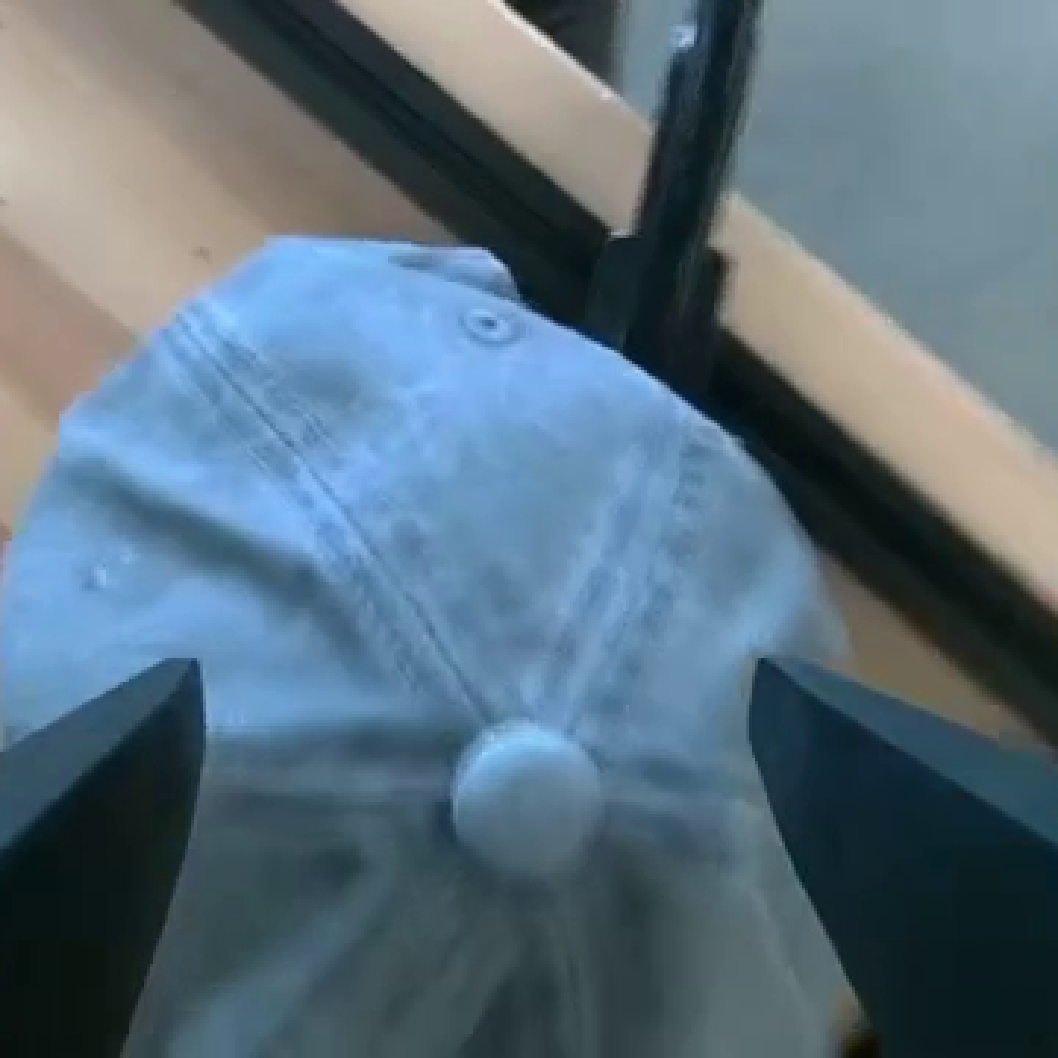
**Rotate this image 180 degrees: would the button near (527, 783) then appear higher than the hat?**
Yes.

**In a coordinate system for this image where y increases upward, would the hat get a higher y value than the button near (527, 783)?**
Yes.

